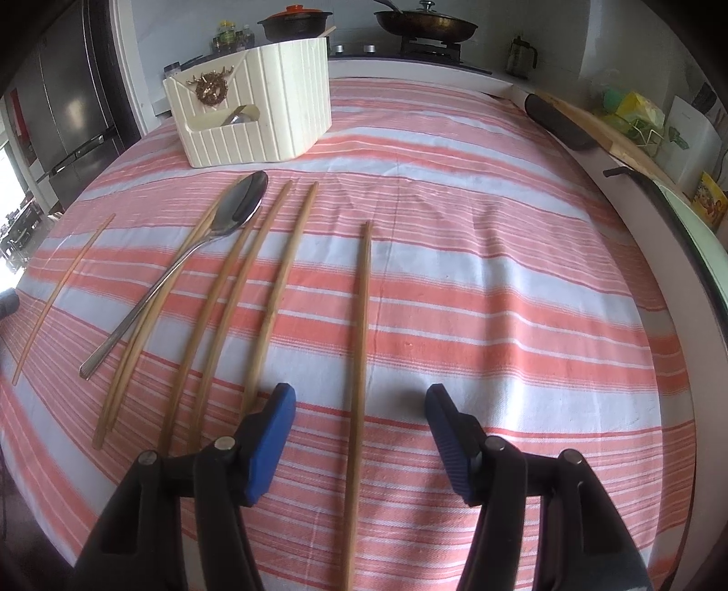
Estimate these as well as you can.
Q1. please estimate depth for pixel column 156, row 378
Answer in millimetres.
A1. 125 mm

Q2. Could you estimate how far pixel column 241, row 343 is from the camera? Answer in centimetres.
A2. 14 cm

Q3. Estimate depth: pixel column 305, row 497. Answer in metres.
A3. 0.10 m

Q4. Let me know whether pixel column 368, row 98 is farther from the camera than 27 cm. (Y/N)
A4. Y

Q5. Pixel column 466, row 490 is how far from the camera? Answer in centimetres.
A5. 6 cm

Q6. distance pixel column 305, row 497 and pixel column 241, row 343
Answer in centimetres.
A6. 8 cm

